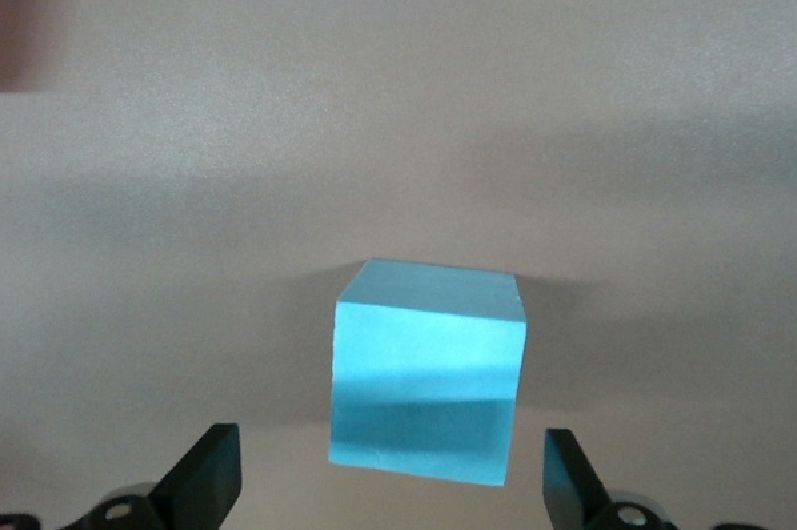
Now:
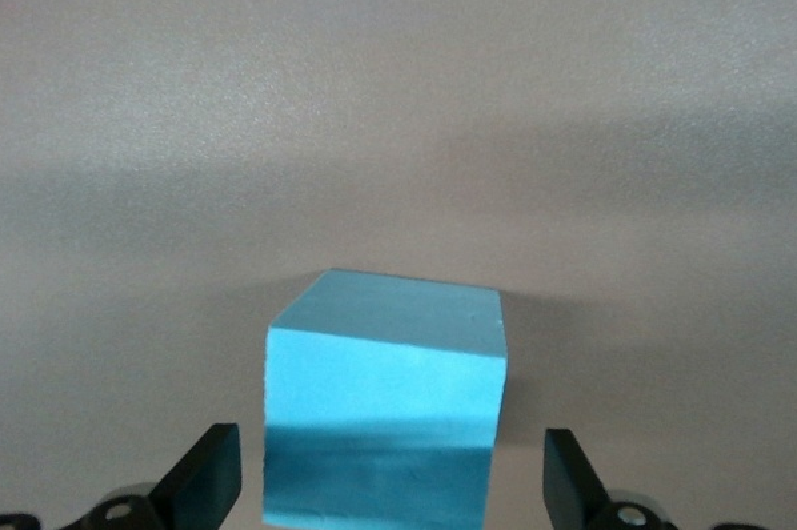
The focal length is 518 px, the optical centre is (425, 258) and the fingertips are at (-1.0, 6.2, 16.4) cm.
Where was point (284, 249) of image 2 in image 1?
[332, 243]
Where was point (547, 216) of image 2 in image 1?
[553, 211]
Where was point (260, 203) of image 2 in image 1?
[311, 203]
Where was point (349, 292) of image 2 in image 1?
[393, 276]
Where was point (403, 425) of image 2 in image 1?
[444, 379]
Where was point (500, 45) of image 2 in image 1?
[513, 71]
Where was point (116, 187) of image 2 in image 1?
[188, 191]
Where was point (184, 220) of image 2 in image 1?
[246, 219]
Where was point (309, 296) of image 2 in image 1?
[362, 279]
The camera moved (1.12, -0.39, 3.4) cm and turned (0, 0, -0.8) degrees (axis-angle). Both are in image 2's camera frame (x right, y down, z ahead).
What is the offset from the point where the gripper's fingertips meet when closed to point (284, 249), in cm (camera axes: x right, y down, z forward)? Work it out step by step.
Match in image 1: (332, 243)
Lens distortion: small
Without the rotation = (332, 243) rotated by (0, 0, 0.8) degrees = (332, 242)
Disparity in x = 332 - 284 = 48 px
Pixels from centre = 332 - 425 = -93 px
Depth = (focal length * move right - pixels from centre * move ahead) / disparity = (518 * 1.12 - (-93) * 3.4) / 48 = (580.16 - (-316.2)) / 48 = 896.36 / 48 = 18.7 cm
Right of the camera = (x - centre x) * depth / focal length = (284 - 425) * 18.7 / 518 = -5.1 cm
Down from the camera = (y - centre y) * depth / focal length = (249 - 258) * 18.7 / 518 = -0.3 cm
From the fingertips = (right, down, depth) - fingertips = (-5.1, -0.3, 18.7) - (-1.0, 6.2, 16.4) = (-4.1, -6.5, 2.3) cm
Would the fingertips close on that exact spot? no
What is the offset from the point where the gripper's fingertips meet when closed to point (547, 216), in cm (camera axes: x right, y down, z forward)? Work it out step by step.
Match in image 1: (553, 211)
Lens distortion: small
Without the rotation = (553, 211) rotated by (0, 0, 0.8) degrees = (554, 213)
Disparity in x = 554 - 547 = 7 px, too small to triangulate
Depth: about 17.3 cm
Right of the camera = (x - centre x) * depth / focal length = (547 - 425) * 17.3 / 518 = 4.1 cm
Down from the camera = (y - centre y) * depth / focal length = (216 - 258) * 17.3 / 518 = -1.4 cm
From the fingertips = (right, down, depth) - fingertips = (4.1, -1.4, 17.3) - (-1.0, 6.2, 16.4) = (5.1, -7.6, 0.9) cm
Would the fingertips close on that exact spot? no
